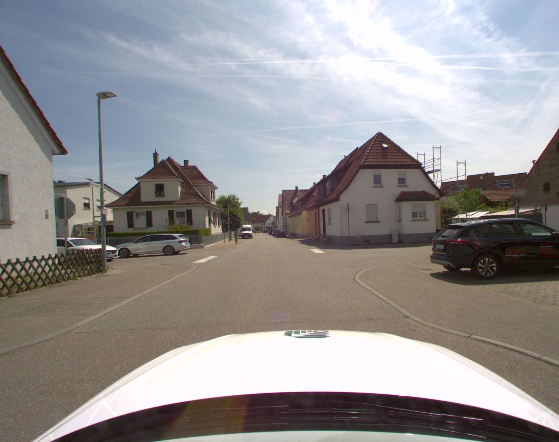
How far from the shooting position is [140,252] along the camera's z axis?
1820cm

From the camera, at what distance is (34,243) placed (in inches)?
382

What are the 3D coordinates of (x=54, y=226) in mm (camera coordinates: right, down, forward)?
(-8030, 195, 10516)

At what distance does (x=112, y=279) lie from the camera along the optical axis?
8.90 m

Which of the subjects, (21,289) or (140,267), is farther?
(140,267)

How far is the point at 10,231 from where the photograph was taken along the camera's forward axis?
29.3 ft

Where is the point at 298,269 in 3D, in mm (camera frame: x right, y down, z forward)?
(749, 1786, 9965)

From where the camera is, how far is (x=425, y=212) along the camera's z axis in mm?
20867

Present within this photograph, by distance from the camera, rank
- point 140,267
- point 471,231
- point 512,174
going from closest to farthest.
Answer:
point 471,231, point 140,267, point 512,174

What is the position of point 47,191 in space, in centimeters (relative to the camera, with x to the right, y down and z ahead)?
(-811, -99, 1035)

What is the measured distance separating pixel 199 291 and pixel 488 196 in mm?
41788

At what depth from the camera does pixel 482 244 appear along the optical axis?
6999mm

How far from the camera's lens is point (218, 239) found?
101ft

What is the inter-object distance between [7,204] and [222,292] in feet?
24.6

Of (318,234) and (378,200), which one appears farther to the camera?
(318,234)

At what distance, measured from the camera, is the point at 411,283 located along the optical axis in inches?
274

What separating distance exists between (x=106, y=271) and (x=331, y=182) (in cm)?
2006

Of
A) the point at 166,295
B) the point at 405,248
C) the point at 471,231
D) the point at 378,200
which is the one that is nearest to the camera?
the point at 166,295

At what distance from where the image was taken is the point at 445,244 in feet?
24.8

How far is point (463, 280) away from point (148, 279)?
9300 millimetres

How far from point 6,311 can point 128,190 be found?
2709 cm

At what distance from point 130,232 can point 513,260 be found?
3080 centimetres

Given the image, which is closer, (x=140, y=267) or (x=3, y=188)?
(x=3, y=188)
